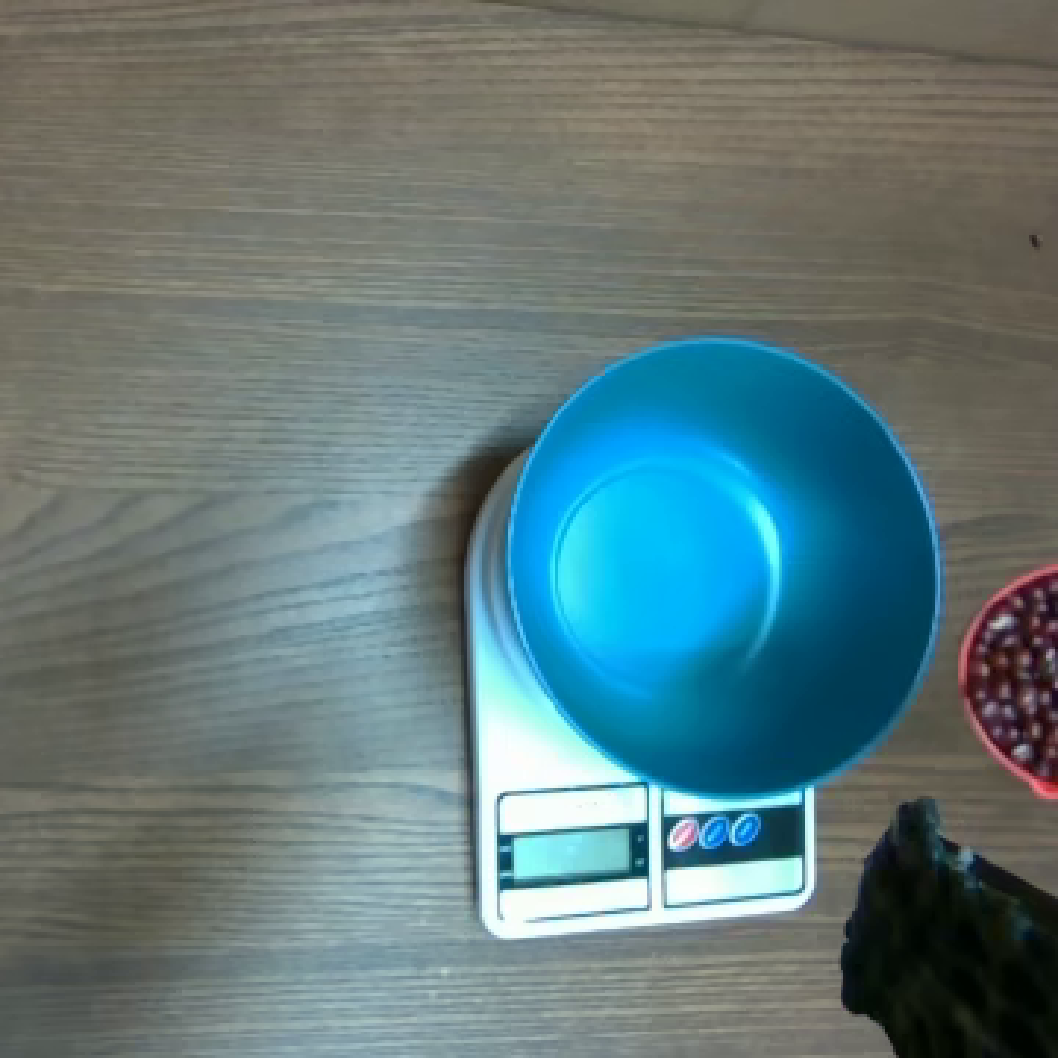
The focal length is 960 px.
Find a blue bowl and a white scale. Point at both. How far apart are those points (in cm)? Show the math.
Blue bowl: pixel (721, 527), depth ≈ 41.3 cm
White scale: pixel (609, 853), depth ≈ 40.6 cm
Difference across the image ≈ 14.7 cm
Depth difference = 41.3 - 40.6 = 0.7 cm
Distance = √(difference across the image² + depth difference²) = √(14.7² + 0.7²) = 14.7 cm
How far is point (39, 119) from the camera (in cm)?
42.5
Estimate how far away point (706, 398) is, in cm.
37.9
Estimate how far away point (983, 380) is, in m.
0.490
